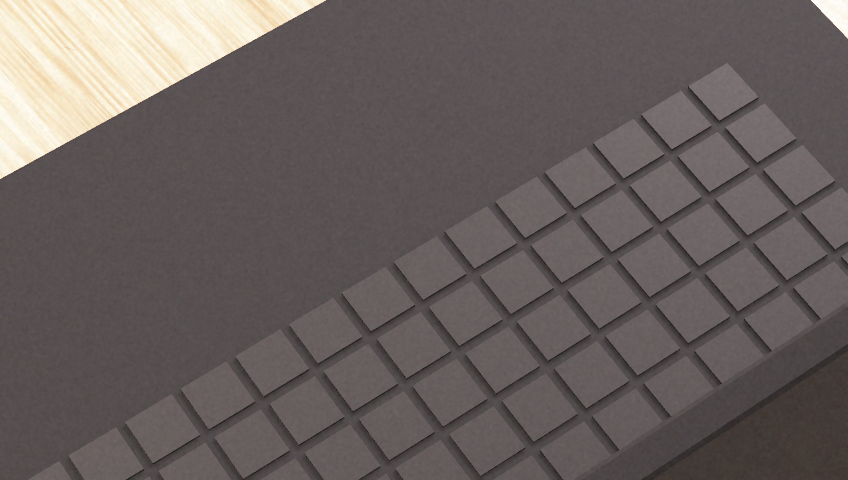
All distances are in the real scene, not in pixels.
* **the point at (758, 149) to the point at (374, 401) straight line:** 0.148 m
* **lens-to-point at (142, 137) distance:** 0.673 m
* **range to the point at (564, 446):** 0.618 m
